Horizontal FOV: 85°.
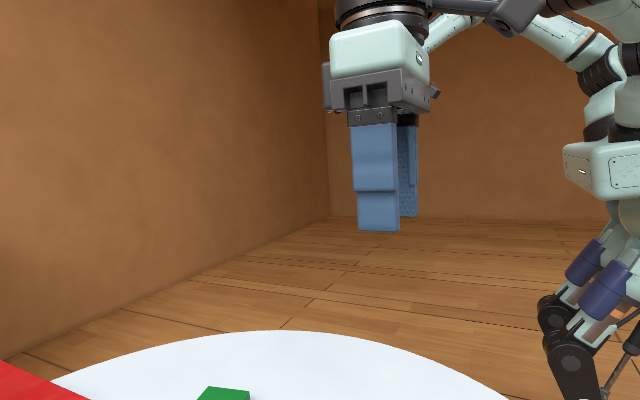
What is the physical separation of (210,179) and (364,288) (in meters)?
1.535

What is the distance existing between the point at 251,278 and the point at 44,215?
1.304m

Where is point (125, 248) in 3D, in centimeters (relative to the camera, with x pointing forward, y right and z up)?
(225.0, -124.0, -30.9)

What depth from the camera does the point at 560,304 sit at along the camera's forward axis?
0.922 meters

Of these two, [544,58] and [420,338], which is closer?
[420,338]

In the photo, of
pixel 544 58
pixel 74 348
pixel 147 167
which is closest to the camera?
pixel 74 348

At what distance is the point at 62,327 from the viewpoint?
1.928 m

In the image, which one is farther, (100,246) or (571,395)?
(100,246)

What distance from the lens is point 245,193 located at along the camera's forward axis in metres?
3.298

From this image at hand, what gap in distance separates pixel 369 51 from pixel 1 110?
217.5cm

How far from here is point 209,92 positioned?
2896 mm

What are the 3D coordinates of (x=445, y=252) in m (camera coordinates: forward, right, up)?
(2.899, 1.031, -0.431)

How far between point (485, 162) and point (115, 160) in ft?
11.777

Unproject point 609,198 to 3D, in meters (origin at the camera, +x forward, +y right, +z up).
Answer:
(0.631, 0.518, 0.003)

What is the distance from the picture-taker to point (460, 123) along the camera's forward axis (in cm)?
401.0

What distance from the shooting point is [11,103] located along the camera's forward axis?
173.0cm

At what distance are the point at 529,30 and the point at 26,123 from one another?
220.2 cm

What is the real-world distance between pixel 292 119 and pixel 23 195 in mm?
2702

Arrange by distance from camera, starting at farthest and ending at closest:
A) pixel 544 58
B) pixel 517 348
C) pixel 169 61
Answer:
pixel 544 58, pixel 169 61, pixel 517 348

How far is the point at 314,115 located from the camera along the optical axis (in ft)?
14.780

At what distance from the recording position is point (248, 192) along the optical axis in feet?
10.946

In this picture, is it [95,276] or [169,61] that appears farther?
[169,61]

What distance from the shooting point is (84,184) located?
2031 millimetres
